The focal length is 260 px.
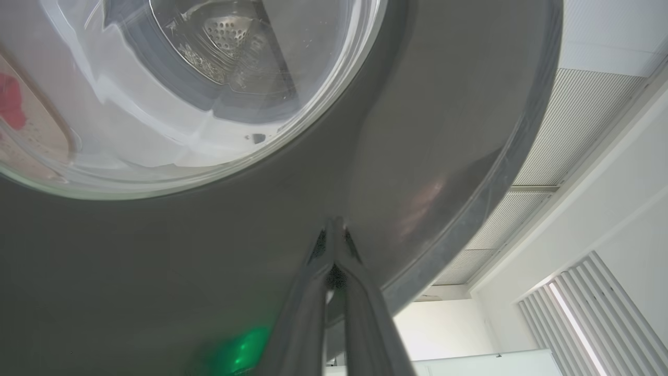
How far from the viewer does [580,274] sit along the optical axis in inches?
65.91

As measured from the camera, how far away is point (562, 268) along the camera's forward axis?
1776mm

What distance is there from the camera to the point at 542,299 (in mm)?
1913

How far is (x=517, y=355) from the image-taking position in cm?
129.2

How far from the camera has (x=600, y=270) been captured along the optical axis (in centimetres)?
156.1

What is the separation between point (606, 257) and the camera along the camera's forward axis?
1535 mm

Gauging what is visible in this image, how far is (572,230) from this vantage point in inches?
67.79

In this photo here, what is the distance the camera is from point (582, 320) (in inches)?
63.39
